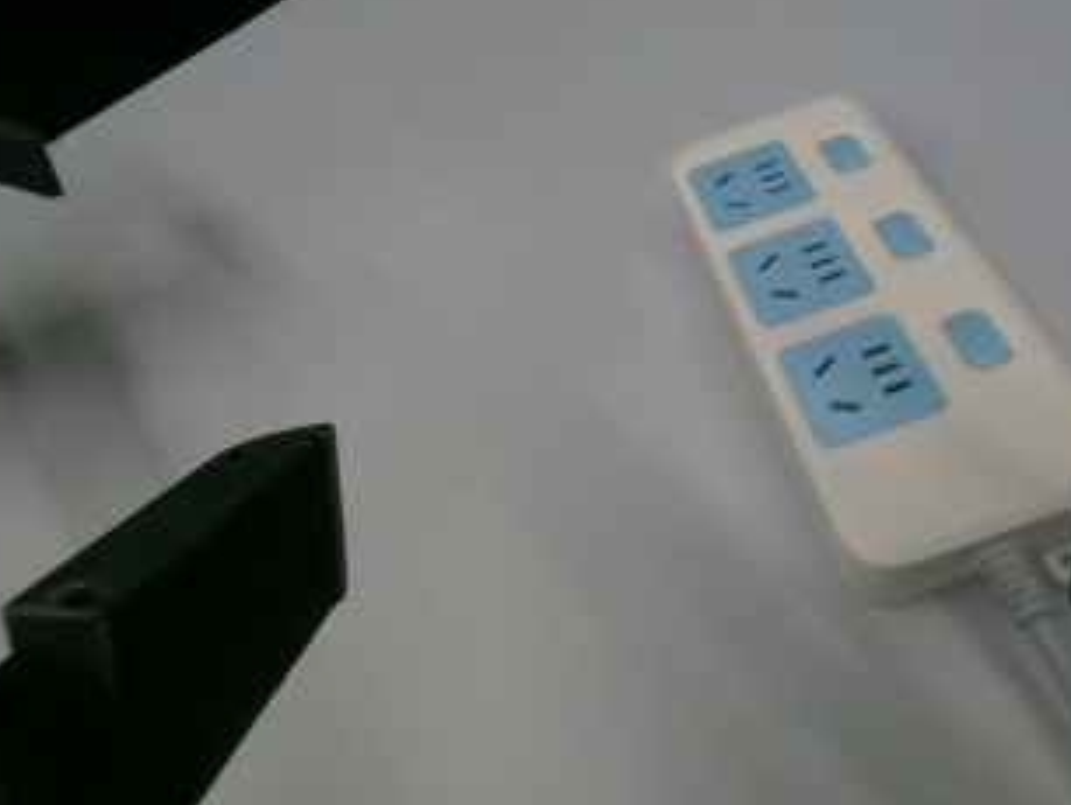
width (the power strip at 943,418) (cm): 7.1
